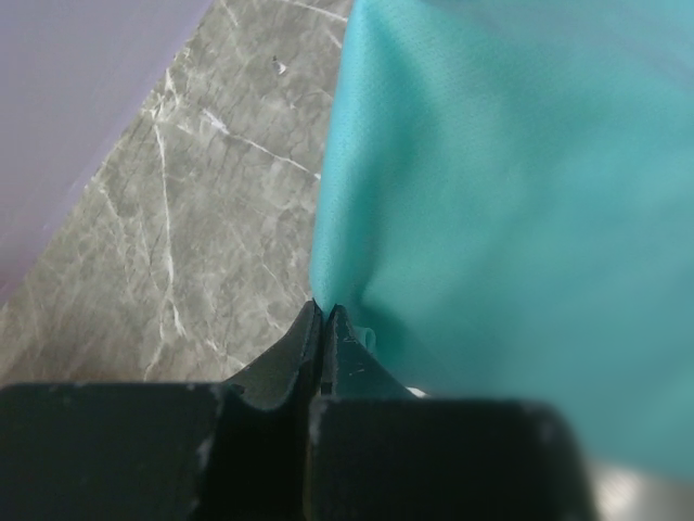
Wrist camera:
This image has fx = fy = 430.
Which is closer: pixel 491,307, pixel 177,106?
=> pixel 491,307
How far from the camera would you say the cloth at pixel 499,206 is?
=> around 146 mm
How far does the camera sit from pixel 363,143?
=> around 131 mm
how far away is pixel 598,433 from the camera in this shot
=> around 148 mm
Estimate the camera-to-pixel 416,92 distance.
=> around 135 mm
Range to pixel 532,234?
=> around 147 mm
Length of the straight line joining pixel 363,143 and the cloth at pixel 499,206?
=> around 53 mm
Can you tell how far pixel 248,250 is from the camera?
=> around 280 mm
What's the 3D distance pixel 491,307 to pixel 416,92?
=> around 77 mm
